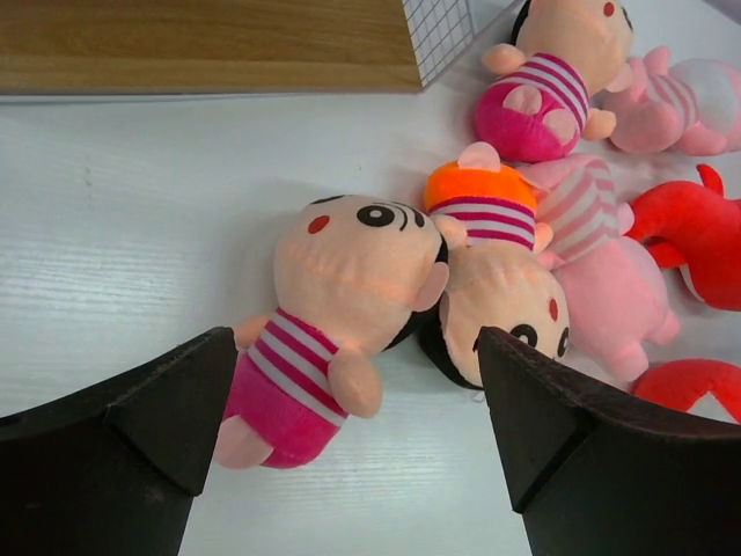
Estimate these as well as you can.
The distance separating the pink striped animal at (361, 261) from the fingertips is 9 cm.
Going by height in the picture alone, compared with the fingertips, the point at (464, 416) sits lower.
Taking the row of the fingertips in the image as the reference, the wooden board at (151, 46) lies above it.
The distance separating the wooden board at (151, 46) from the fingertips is 25 cm.
